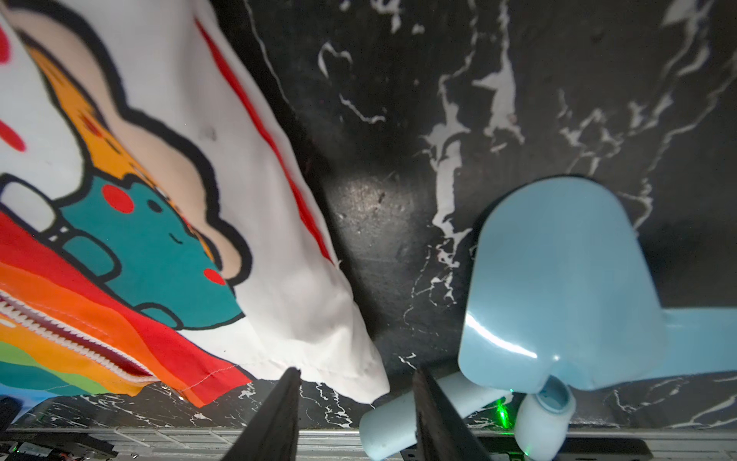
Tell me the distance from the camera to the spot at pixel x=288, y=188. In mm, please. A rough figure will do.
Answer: 75
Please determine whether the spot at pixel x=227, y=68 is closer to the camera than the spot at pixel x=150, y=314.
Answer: yes
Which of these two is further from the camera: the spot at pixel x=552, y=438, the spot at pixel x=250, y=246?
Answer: spot at pixel x=552, y=438
